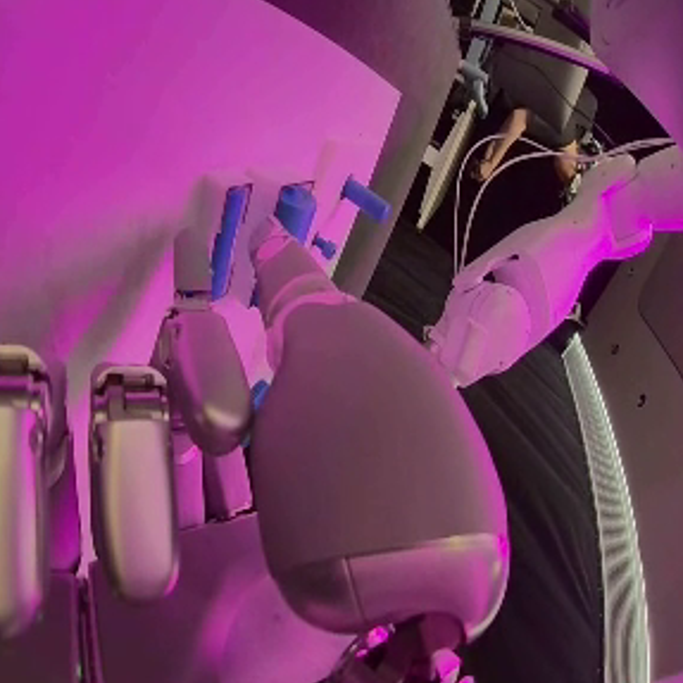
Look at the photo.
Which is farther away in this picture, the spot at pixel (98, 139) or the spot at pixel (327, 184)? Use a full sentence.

Depth comparison of the spot at pixel (98, 139) and the spot at pixel (327, 184): the farther is the spot at pixel (327, 184).

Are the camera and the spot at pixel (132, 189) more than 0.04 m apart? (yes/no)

yes

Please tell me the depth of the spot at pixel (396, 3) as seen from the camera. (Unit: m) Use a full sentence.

The spot at pixel (396, 3) appears at a camera distance of 0.204 m.

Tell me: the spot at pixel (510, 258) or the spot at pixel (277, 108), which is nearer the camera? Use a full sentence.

Between the spot at pixel (510, 258) and the spot at pixel (277, 108), the one that comes first in depth is the spot at pixel (277, 108).

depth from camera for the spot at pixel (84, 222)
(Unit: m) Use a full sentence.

The camera depth at the spot at pixel (84, 222) is 0.077 m.

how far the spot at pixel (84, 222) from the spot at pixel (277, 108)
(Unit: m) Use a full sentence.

The vector from the spot at pixel (84, 222) to the spot at pixel (277, 108) has a length of 0.105 m.

